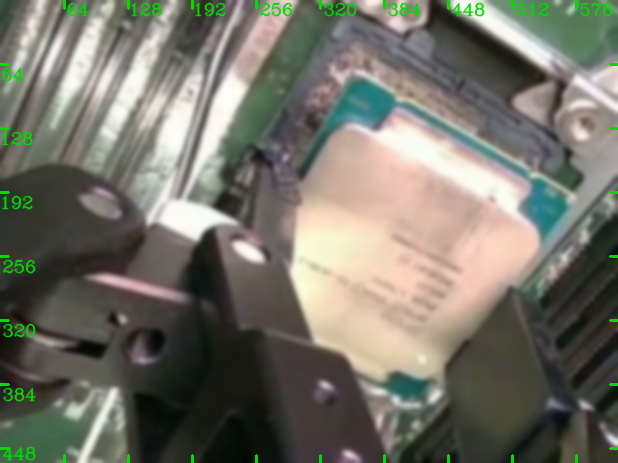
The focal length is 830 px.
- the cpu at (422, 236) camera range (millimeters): 149
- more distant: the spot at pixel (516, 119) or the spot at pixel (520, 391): spot at pixel (516, 119)
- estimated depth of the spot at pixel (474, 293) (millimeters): 154
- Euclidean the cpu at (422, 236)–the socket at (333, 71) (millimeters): 35
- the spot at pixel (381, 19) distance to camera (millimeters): 153
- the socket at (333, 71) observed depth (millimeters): 158
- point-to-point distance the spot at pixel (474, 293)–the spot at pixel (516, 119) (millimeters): 35
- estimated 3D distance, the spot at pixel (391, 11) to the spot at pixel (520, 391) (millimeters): 70
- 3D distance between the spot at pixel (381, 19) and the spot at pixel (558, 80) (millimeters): 35
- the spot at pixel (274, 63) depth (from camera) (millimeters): 158
